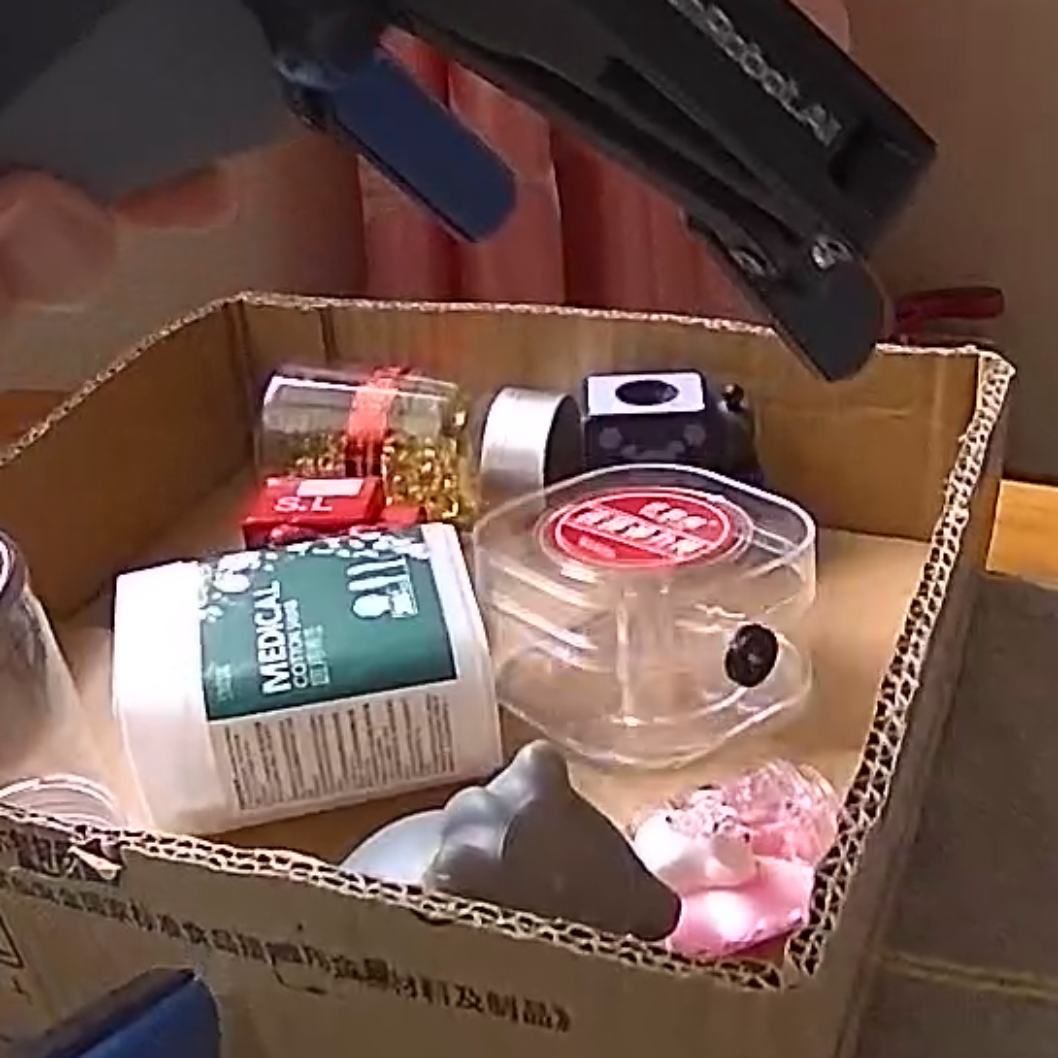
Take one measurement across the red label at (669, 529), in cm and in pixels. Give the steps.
Physical size ≈ 4.9 cm
Endpoints: (542, 529), (746, 529)
Size in pixels = 746 - 542 = 204 px
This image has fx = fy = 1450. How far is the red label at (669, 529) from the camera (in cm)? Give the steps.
Distance from the camera = focal length · physical size / size in pixels = 1450 · 4.9 / 204 = 34.8 cm
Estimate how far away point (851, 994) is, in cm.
25.3
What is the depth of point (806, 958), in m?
0.20
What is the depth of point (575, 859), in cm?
23.6
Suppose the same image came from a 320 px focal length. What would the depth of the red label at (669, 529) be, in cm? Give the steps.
Distance from the camera = focal length · physical size / size in pixels = 320 · 4.9 / 204 = 7.7 cm
